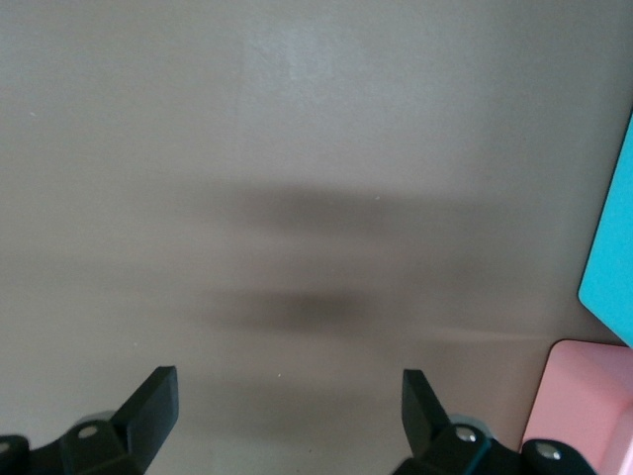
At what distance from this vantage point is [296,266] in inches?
11.95

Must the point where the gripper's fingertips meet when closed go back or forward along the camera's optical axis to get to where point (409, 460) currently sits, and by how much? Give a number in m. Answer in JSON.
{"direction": "back", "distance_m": 0.075}

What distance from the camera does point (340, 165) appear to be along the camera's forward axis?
0.925ft

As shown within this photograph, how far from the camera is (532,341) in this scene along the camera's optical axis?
1.028 feet

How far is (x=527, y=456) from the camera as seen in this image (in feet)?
0.314

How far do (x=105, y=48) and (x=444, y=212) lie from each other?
0.271m

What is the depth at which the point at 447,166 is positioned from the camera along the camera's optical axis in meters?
0.279

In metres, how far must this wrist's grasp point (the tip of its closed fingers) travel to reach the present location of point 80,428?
0.081

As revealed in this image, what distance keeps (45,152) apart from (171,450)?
28.2 cm

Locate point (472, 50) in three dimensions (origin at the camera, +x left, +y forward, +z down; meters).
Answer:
(-0.104, 0.259, -0.128)

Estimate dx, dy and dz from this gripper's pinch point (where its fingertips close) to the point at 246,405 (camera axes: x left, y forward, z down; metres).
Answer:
(0.054, 0.176, 0.088)

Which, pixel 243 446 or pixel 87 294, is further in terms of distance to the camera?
pixel 243 446

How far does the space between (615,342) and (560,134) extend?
178 mm

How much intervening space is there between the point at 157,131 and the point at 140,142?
0.051ft

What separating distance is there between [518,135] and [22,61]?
0.358 m

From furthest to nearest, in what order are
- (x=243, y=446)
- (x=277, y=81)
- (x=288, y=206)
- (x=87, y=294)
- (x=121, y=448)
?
(x=243, y=446)
(x=87, y=294)
(x=288, y=206)
(x=277, y=81)
(x=121, y=448)

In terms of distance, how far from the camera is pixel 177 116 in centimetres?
27.7

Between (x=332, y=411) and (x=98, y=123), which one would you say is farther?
(x=332, y=411)

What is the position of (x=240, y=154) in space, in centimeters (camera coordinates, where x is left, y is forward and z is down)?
(5.8, 28.2, -6.2)

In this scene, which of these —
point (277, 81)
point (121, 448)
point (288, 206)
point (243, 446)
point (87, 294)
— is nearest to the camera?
point (121, 448)

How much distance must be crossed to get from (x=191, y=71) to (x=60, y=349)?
0.262 metres

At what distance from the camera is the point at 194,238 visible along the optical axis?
301 mm

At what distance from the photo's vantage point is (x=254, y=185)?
288 millimetres

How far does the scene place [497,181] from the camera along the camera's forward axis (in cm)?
28.1

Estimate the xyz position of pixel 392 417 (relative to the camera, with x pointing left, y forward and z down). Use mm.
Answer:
(-65, 338, 158)

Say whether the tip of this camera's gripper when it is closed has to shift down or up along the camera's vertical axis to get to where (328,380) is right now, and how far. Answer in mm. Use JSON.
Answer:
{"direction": "down", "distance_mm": 62}

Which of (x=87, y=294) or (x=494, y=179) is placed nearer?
(x=494, y=179)
